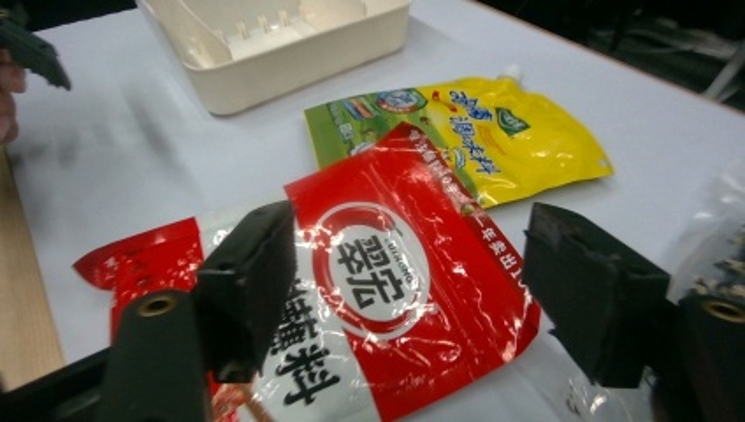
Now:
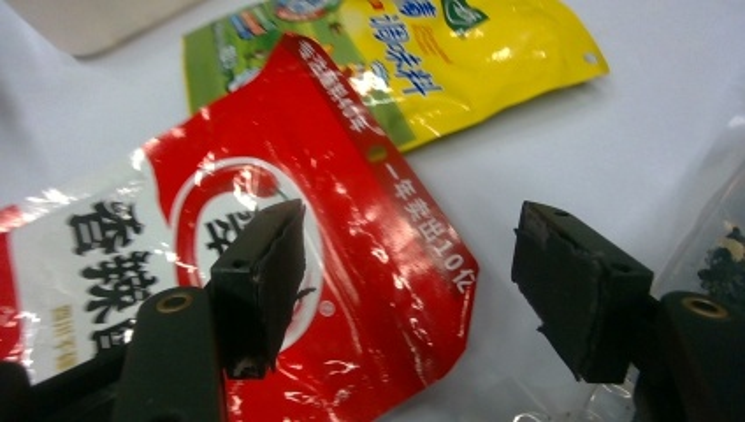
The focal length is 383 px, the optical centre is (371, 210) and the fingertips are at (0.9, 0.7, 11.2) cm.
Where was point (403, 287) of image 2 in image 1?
[483, 295]
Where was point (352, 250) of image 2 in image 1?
[449, 271]
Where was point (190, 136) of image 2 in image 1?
[324, 182]
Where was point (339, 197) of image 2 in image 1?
[440, 236]
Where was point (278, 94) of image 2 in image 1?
[392, 161]
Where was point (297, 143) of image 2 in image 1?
[408, 196]
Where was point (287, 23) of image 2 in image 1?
[388, 112]
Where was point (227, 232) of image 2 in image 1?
[354, 253]
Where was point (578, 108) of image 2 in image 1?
[592, 195]
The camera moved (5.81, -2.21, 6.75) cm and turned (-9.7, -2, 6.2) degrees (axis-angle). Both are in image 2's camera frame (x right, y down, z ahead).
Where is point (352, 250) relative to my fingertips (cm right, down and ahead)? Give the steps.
Same point in image 1: (449, 271)
Lens distortion: small
Without the rotation = (449, 271) rotated by (9.7, 2, -6.2) degrees = (465, 197)
Shift in x = 465 − 352 = 113 px
Pixels from centre = 465 − 371 = 94 px
Depth = (focal length × move right − pixels from centre × move ahead) ÷ shift = (383 × 5.81 − 94 × 6.75) ÷ 113 = (2225.23 − 634.5) ÷ 113 = 1590.73 ÷ 113 = 14.1 cm
Right of the camera = (x − centre x) × depth ÷ focal length = (352 − 371) × 14.1 ÷ 383 = -0.7 cm
Down from the camera = (y − centre y) × depth ÷ focal length = (250 − 210) × 14.1 ÷ 383 = 1.5 cm
From the fingertips = (right, down, depth) − fingertips = (-0.7, 1.5, 14.1) − (0.9, 0.7, 11.2) = (-1.6, 0.8, 2.9) cm
Between the fingers? no
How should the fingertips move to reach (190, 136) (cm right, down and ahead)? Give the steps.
Same point in image 1: (324, 182)
Lens distortion: small
Without the rotation = (324, 182) rotated by (9.7, 2, -6.2) degrees = (330, 120)
Shift in x = 330 − 190 = 140 px
Pixels from centre = 330 − 371 = -41 px
Depth = (focal length × move right − pixels from centre × move ahead) ÷ shift = (383 × 5.81 − (-41) × 6.75) ÷ 140 = (2225.23 − (-276.75)) ÷ 140 = 2501.98 ÷ 140 = 17.9 cm
Right of the camera = (x − centre x) × depth ÷ focal length = (190 − 371) × 17.9 ÷ 383 = -8.5 cm
Down from the camera = (y − centre y) × depth ÷ focal length = (136 − 210) × 17.9 ÷ 383 = -3.5 cm
From the fingertips = (right, down, depth) − fingertips = (-8.5, -3.5, 17.9) − (0.9, 0.7, 11.2) = (-9.4, -4.2, 6.7) cm
Between the fingers? no
